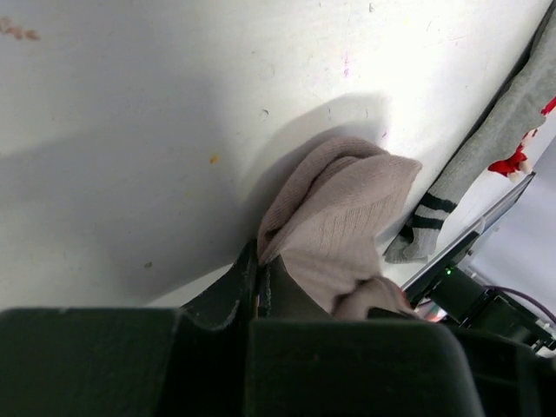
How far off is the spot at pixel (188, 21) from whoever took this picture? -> about 8 cm
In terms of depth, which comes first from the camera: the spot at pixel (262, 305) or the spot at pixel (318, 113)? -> the spot at pixel (262, 305)
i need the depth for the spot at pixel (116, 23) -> about 7 cm
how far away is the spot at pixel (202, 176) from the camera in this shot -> about 11 cm
